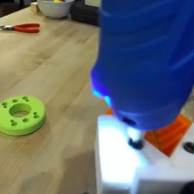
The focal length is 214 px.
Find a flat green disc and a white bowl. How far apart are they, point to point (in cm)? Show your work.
Flat green disc: at (19, 114), depth ≈ 39.5 cm
White bowl: at (55, 6), depth ≈ 79.1 cm
Offset in the image plane ≈ 35.6 cm
Depth offset = 79.1 − 39.5 = 39.6 cm
Straight-line distance = √(offset in the image plane² + depth offset²) = √(35.6² + 39.6²) = 53.2 cm
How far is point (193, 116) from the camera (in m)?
0.441
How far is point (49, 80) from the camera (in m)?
0.500
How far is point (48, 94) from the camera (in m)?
0.458
